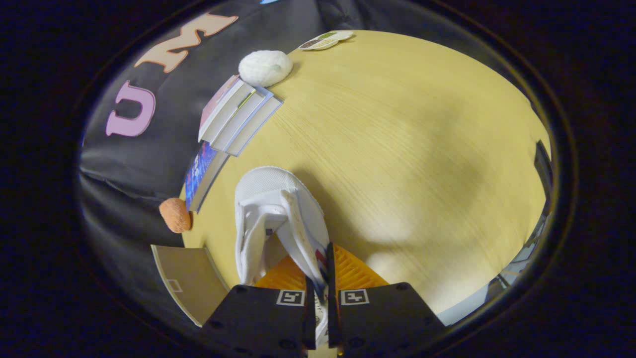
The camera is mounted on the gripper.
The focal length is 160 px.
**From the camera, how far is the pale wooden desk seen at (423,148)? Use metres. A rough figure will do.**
around 0.15 metres

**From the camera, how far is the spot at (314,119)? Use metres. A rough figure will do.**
around 0.24 metres

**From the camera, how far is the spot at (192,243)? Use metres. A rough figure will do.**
around 0.42 metres

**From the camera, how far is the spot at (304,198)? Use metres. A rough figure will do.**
around 0.15 metres

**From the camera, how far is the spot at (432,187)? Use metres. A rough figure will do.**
around 0.14 metres

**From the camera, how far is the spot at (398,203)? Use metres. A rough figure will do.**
around 0.16 metres

